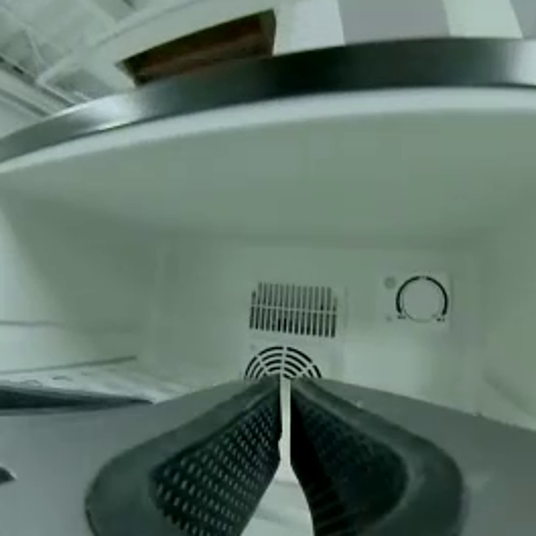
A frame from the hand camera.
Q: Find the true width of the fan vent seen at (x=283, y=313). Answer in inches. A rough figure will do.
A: The fan vent seen at (x=283, y=313): about 2 inches.
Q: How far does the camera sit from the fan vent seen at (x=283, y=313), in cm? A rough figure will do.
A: About 34 centimeters.
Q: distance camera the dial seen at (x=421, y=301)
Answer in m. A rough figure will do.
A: 0.30 meters, roughly.
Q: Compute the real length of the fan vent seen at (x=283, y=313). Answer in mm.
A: Probably 102 millimeters.
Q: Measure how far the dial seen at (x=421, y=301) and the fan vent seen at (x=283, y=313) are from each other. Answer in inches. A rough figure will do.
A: 6 inches
